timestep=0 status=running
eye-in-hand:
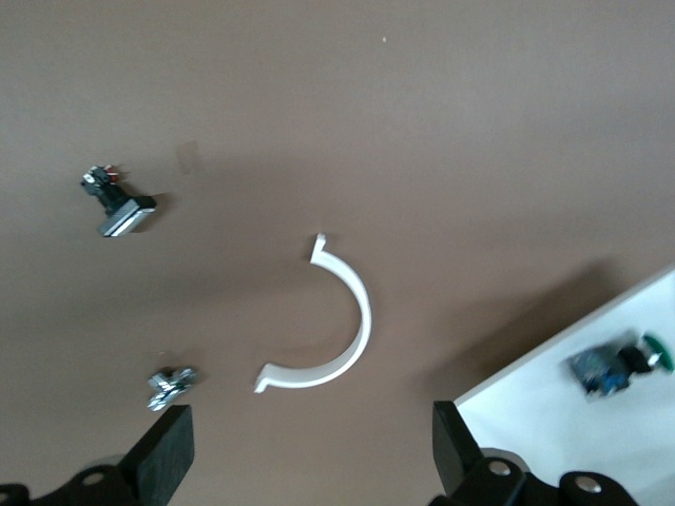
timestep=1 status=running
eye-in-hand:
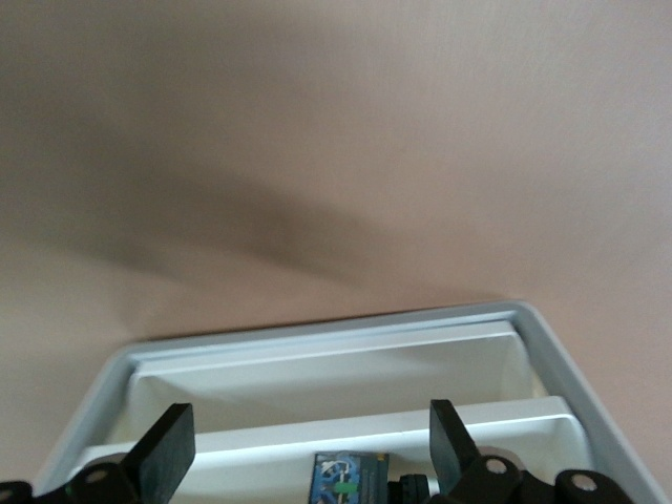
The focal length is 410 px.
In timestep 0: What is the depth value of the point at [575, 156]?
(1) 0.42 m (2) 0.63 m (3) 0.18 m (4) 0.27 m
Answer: 1
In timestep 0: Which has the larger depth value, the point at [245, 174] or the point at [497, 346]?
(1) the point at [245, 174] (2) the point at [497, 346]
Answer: 2
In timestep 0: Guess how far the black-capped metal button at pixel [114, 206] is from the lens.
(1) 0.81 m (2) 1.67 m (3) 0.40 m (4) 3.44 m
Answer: 3
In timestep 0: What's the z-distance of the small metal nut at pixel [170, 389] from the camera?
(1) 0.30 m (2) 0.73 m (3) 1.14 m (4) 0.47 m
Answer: 4
